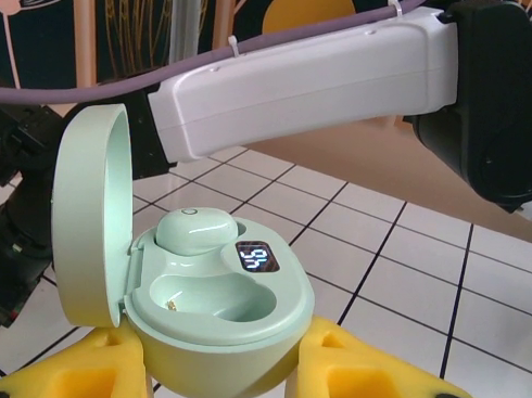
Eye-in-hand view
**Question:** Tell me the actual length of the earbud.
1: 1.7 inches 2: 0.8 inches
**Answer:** 2

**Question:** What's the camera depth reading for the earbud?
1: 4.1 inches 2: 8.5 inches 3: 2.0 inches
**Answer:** 1

